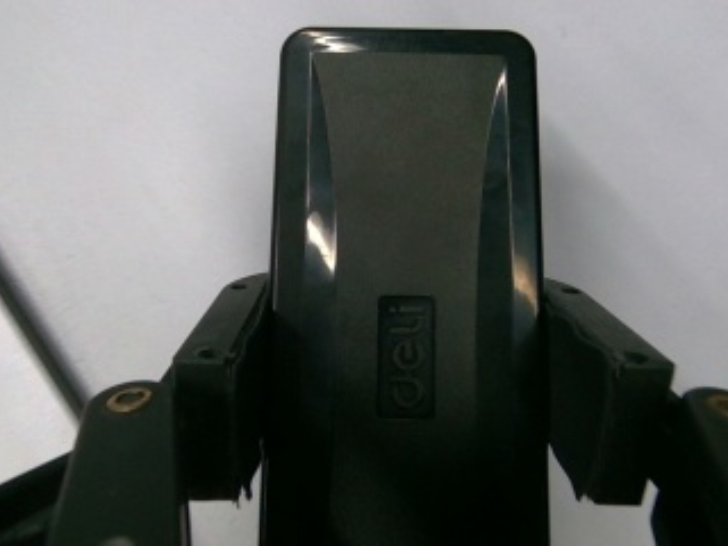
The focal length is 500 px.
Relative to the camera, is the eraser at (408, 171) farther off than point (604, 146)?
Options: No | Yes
No
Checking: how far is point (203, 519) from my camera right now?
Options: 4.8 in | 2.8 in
4.8 in
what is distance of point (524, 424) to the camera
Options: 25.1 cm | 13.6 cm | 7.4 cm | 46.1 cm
7.4 cm
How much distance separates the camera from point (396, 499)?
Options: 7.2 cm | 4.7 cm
7.2 cm
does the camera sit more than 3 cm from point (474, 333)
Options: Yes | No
Yes
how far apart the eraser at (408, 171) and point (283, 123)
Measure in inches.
0.9 in.
